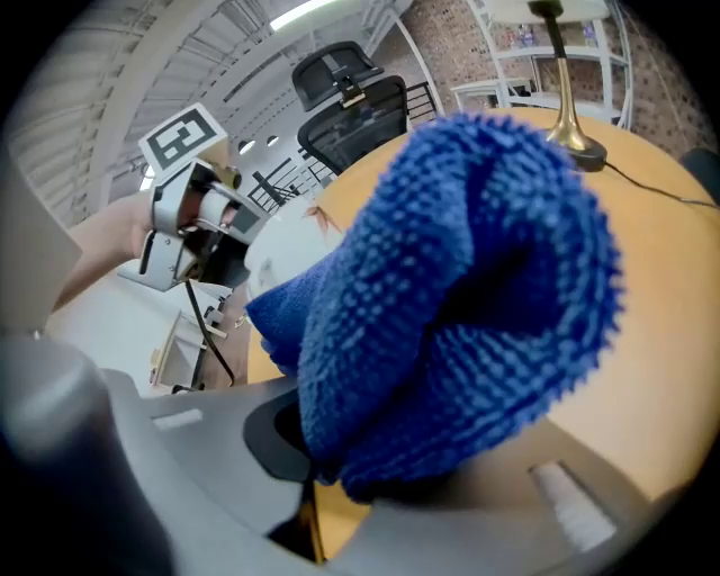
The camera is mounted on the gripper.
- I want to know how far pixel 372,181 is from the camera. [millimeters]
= 354
